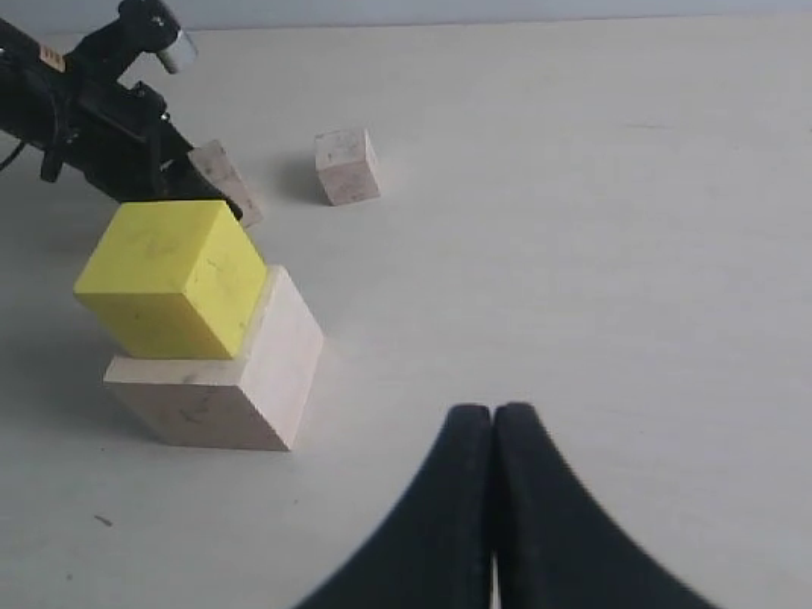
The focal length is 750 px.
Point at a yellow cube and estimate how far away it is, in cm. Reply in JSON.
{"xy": [173, 277], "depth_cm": 36.4}
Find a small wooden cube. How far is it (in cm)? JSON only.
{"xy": [345, 152], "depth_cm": 55.8}
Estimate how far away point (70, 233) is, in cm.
61.0
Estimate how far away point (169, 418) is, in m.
0.436
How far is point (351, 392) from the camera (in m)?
0.471
